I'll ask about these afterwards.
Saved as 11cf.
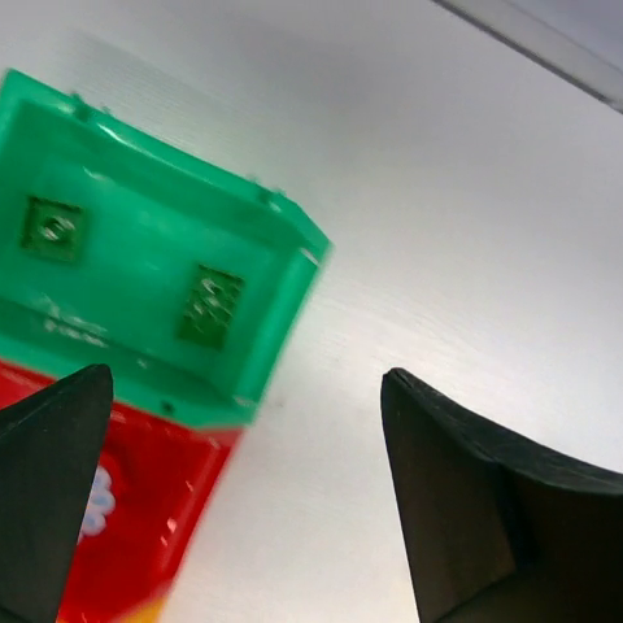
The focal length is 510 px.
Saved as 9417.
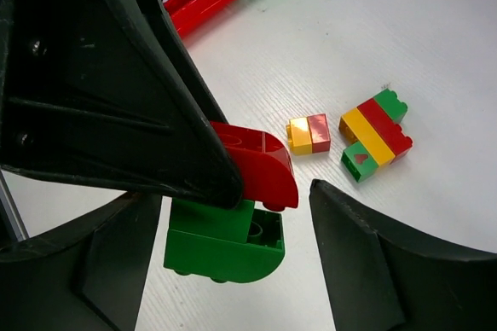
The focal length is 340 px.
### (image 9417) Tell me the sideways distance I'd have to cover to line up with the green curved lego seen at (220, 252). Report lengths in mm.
left: 5 mm

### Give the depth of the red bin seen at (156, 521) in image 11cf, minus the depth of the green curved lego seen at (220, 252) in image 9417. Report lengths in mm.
163 mm

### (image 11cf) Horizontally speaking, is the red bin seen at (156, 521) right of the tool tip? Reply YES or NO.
NO

